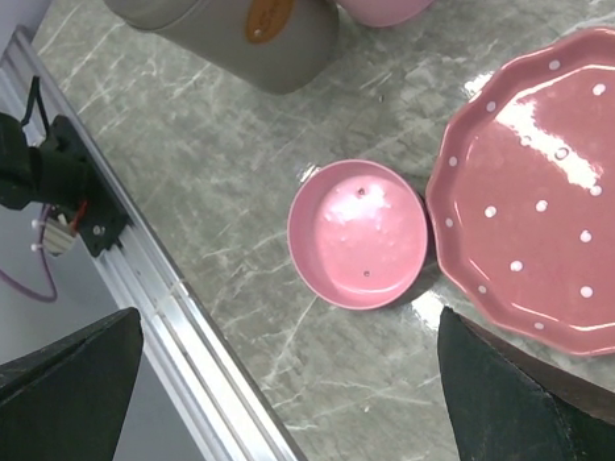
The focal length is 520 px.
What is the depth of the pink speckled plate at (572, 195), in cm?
32.3
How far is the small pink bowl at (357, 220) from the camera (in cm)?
39.4
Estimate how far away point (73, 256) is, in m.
0.633
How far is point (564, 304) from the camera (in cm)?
32.4
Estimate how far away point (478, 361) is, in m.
0.113
